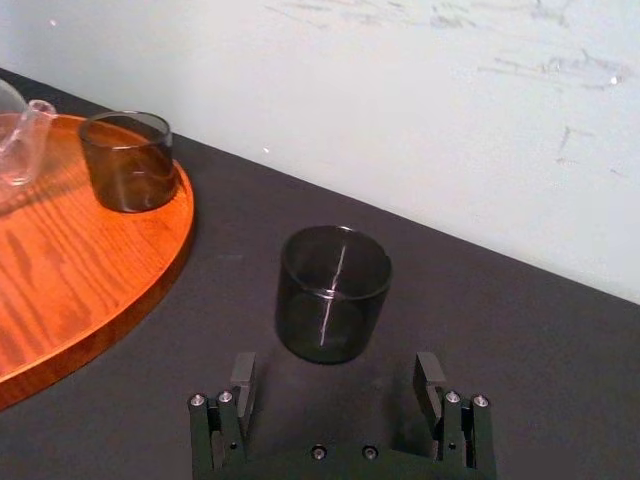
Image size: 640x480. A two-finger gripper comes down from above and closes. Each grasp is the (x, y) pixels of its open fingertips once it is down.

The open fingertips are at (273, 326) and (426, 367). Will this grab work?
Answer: No

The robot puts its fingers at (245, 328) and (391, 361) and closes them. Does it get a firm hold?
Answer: No

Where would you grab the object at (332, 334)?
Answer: [[263, 277], [398, 306]]

